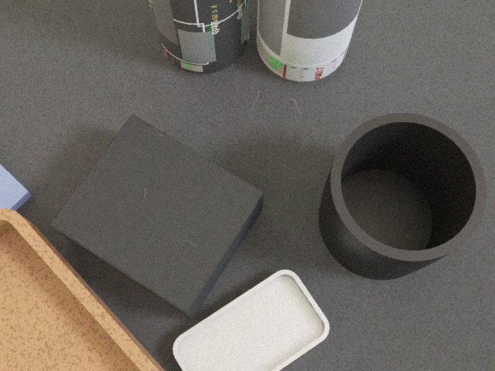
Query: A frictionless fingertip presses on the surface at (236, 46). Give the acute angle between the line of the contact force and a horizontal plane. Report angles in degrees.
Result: 0°
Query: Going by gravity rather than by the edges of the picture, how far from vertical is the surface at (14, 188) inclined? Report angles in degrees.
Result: 90°
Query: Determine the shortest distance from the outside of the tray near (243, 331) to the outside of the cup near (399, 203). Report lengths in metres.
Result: 0.02 meters
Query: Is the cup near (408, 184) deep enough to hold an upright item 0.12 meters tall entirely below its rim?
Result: no
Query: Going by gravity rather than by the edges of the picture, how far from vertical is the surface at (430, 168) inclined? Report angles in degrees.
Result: 2°
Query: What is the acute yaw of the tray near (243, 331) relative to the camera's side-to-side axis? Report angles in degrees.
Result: 33°
